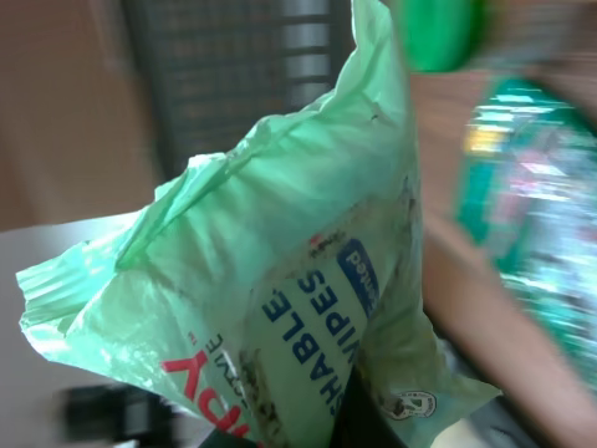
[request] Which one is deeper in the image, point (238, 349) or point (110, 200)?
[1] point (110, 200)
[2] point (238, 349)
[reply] [1]
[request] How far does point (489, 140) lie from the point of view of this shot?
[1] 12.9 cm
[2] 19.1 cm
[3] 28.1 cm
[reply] [3]
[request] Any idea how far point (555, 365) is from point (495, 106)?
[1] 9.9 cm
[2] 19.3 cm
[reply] [2]
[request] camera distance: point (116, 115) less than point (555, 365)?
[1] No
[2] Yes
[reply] [1]
